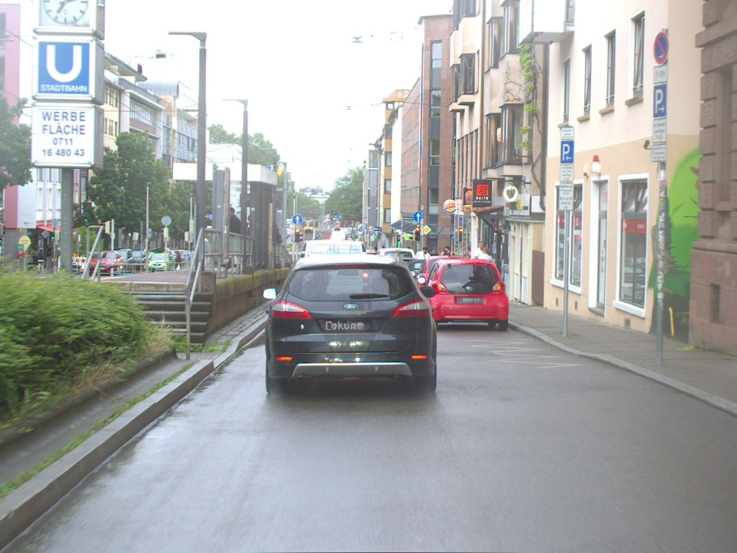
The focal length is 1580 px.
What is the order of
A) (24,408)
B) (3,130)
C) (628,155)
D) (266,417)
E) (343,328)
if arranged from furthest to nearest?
(3,130) > (628,155) > (343,328) > (266,417) > (24,408)

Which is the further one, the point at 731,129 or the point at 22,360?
the point at 731,129

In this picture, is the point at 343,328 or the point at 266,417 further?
the point at 343,328

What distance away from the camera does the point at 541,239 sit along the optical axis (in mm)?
47163

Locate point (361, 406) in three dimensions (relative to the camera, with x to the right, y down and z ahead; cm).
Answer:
(-7, 126, 1548)

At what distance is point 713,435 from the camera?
13.2 metres

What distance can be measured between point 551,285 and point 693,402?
93.5ft

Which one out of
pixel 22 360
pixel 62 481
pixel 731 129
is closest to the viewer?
pixel 62 481

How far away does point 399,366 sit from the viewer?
51.4 feet

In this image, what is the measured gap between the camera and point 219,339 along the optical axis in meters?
24.4

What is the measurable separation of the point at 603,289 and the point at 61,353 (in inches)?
919

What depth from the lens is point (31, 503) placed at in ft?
29.1

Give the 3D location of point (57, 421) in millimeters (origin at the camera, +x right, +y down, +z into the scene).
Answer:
(-2247, 1043, 11413)

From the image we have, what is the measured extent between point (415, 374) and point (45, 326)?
4434mm

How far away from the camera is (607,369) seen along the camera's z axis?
19982mm

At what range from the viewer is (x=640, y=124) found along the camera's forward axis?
30.8m

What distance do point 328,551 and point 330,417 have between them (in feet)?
22.0

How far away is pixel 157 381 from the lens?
16.7 meters

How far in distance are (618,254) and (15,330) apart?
24849 mm

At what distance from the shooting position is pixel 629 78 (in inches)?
1257

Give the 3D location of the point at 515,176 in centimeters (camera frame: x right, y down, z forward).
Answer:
(507, -342, 5439)

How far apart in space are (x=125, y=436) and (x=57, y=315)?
1.11m

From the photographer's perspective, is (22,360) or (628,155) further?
(628,155)
